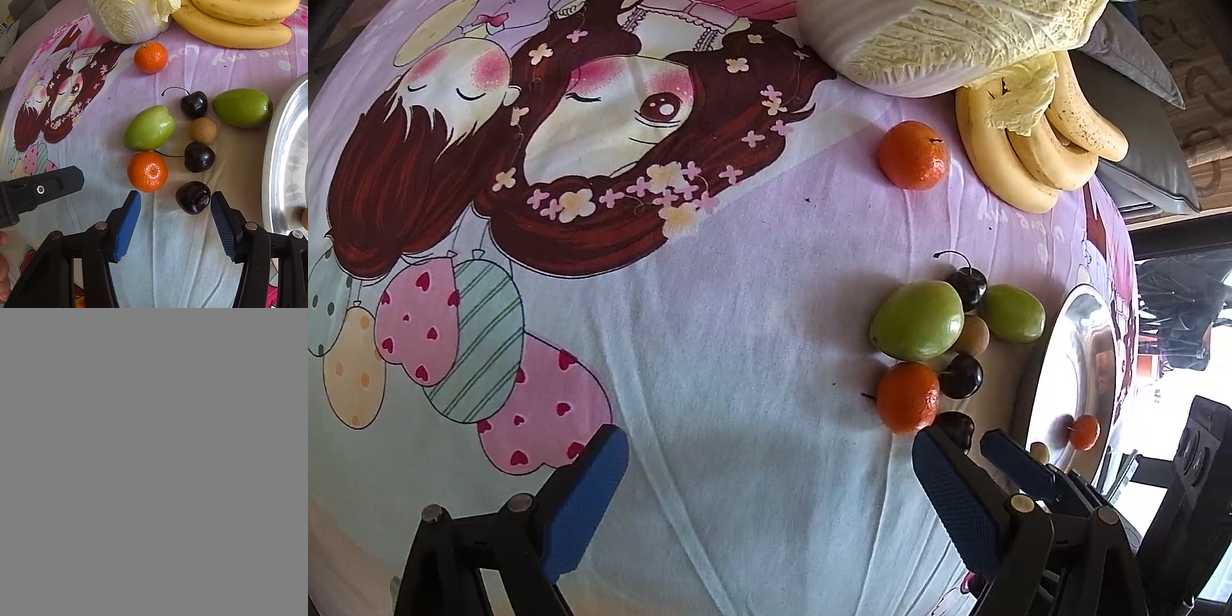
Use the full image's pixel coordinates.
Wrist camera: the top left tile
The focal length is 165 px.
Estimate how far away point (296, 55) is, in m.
0.15
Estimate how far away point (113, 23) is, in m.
0.15
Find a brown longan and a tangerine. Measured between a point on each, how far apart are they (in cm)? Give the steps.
Brown longan: at (203, 130), depth ≈ 14.4 cm
Tangerine: at (147, 171), depth ≈ 14.0 cm
Offset across the image ≈ 6.0 cm
Depth offset = 14.4 - 14.0 = 0.4 cm
Straight-line distance = √(offset across the image² + depth offset²) = √(6.0² + 0.4²) = 6.0 cm
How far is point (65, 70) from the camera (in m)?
0.24
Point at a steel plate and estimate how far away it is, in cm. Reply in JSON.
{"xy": [286, 128], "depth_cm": 12.8}
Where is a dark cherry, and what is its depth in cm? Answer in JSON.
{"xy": [193, 197], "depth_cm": 13.1}
